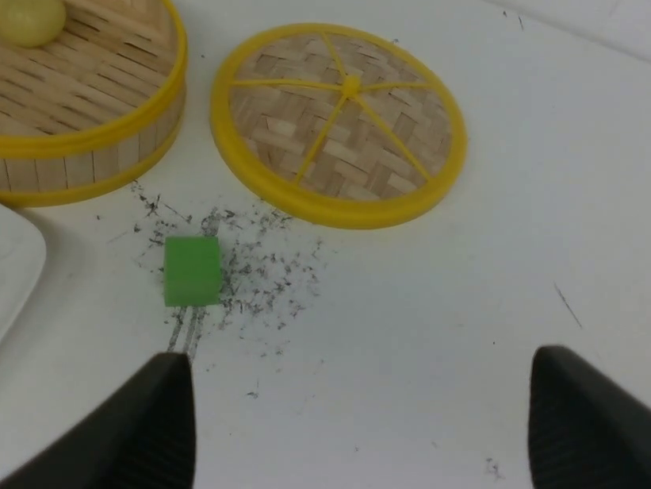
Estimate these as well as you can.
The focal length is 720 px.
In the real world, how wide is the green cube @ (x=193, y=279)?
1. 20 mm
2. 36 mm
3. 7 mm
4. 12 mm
2
